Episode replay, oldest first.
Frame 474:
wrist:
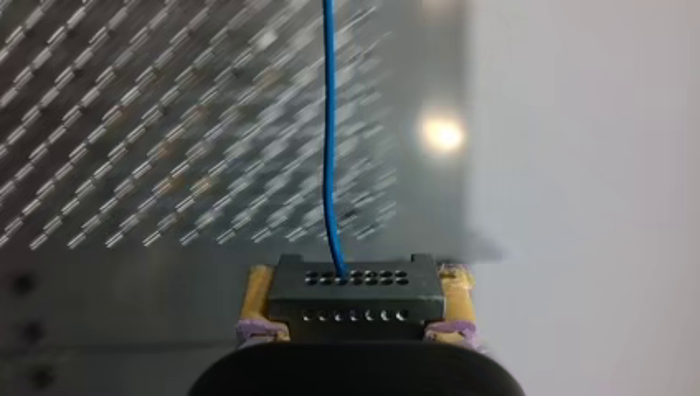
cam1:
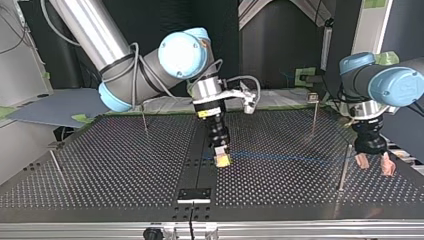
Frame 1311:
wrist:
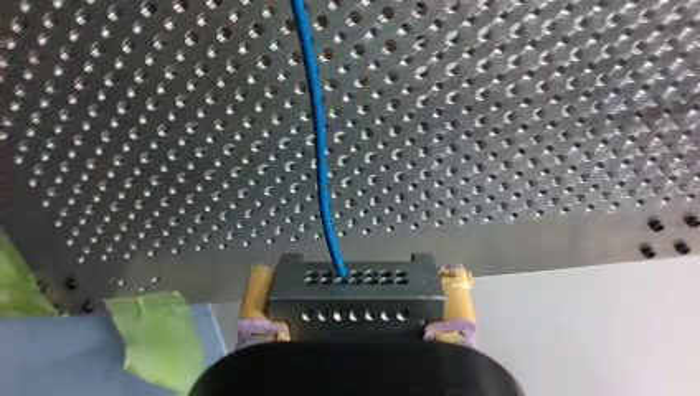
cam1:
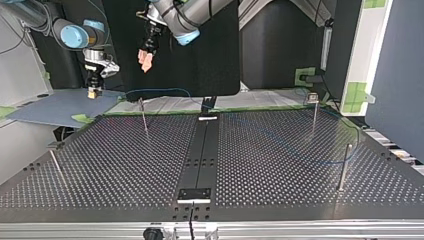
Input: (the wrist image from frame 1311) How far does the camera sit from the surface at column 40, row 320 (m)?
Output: 0.474
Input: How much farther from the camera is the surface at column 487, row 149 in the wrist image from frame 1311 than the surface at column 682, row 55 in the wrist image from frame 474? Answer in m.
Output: 0.073
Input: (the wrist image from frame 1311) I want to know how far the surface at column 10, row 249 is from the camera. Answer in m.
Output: 0.406
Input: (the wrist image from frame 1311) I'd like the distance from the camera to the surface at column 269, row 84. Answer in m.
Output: 0.327
